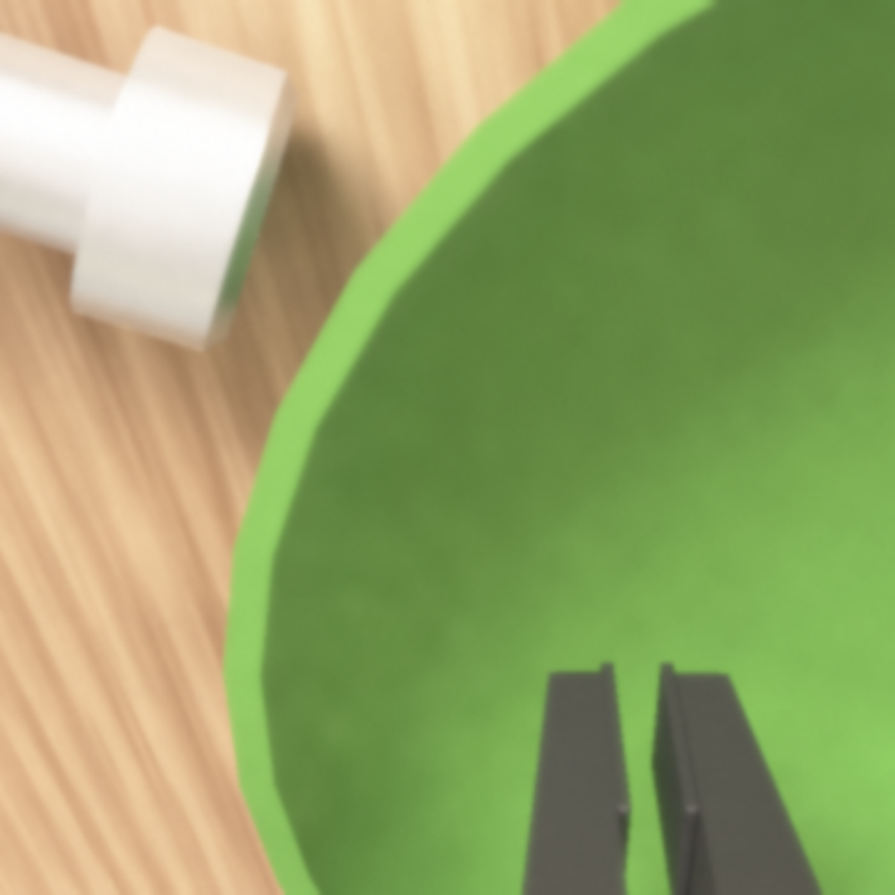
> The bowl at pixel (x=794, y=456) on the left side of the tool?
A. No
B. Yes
A
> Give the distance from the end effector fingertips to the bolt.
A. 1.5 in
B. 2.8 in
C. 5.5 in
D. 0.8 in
B
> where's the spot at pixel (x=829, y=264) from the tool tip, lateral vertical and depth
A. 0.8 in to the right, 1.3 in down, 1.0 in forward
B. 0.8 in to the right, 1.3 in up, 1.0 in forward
B
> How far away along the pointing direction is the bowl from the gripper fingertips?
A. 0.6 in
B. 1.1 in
B
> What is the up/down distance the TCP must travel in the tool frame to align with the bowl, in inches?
0.4 in up.
